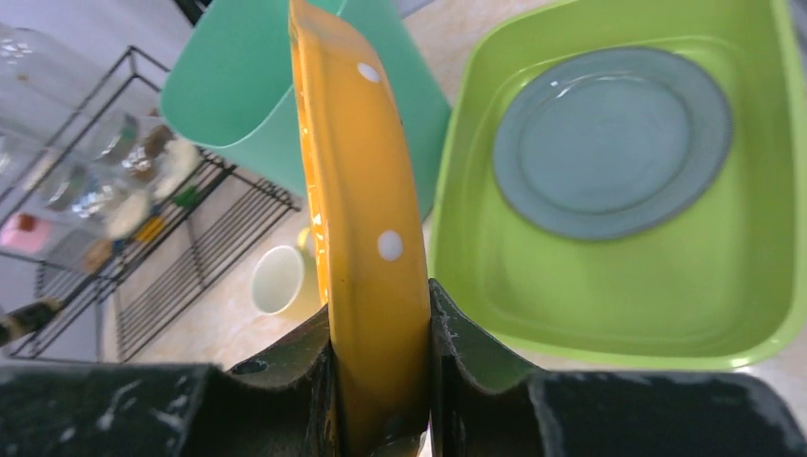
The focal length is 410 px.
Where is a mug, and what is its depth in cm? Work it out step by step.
Pixel: (273, 278)
Edges: (277, 246), (289, 318)
Span in the image = √((289 - 277)² + (318 - 246)²) = 73 px
True span ≈ 8.7 cm
Distance = focal length × true span / span in the image = 410 × 8.7 / 73 = 48.9 cm
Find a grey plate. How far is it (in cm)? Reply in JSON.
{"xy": [612, 143], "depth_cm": 42.3}
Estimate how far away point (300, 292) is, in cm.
44.2
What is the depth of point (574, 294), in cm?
39.8
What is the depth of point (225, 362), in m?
0.602
